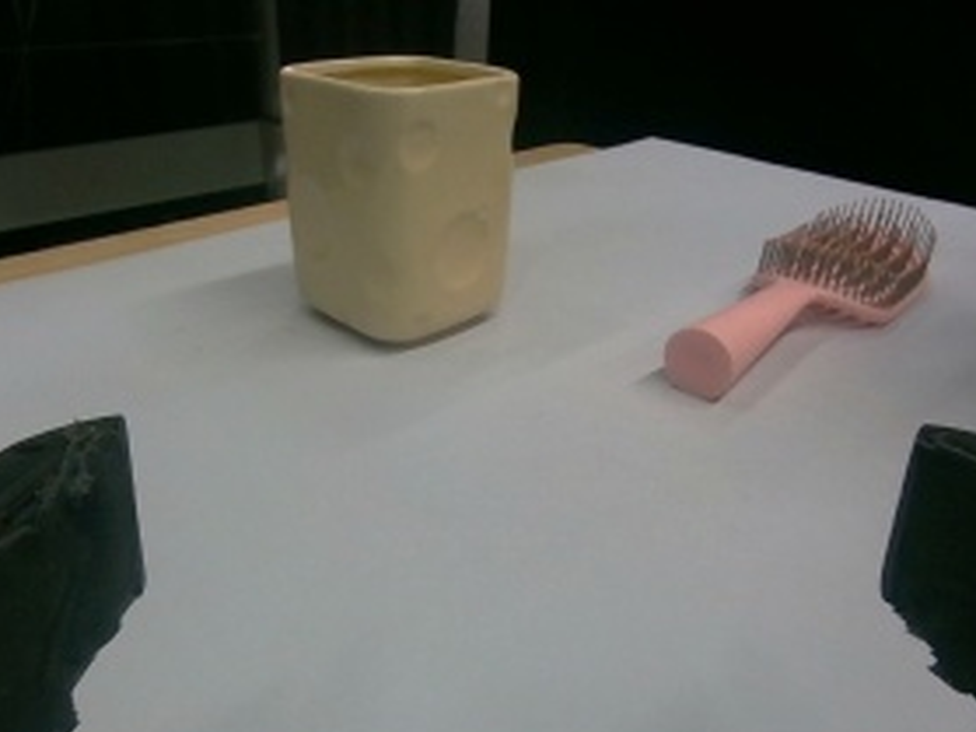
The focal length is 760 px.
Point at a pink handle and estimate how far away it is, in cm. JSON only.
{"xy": [711, 351], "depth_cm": 30.3}
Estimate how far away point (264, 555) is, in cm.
22.9
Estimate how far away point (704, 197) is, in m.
0.561
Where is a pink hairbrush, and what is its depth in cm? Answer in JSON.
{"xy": [844, 267], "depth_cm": 37.4}
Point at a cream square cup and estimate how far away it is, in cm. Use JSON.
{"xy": [397, 120], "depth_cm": 28.6}
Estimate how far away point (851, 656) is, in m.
0.202
